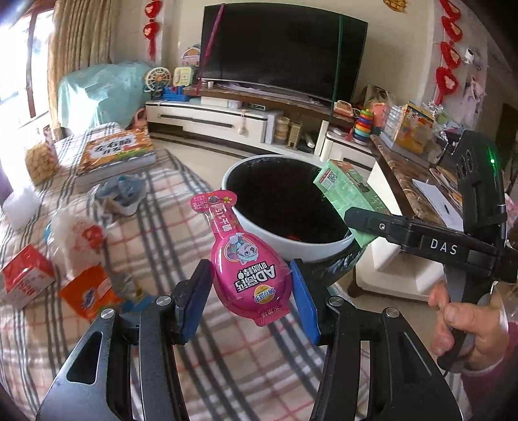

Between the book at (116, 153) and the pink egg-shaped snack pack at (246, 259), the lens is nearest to the pink egg-shaped snack pack.
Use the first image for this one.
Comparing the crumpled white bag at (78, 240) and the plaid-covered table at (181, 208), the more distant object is the plaid-covered table.
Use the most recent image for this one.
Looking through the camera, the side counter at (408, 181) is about 491 mm away.
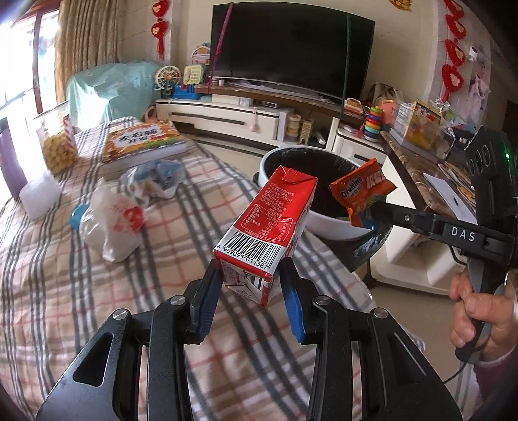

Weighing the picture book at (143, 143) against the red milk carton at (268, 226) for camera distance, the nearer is the red milk carton.
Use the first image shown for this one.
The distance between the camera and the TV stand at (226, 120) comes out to 1323 mm.
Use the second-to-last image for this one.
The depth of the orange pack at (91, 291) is 118 mm.
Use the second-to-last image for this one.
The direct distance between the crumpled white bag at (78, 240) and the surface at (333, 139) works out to 1317 mm.
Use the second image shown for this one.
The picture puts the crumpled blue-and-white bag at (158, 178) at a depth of 224 mm.
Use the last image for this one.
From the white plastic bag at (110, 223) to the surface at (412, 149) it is 1075 mm.
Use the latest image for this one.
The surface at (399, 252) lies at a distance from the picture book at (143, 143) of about 869 mm.
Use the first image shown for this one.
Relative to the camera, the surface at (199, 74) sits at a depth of 1276 mm.
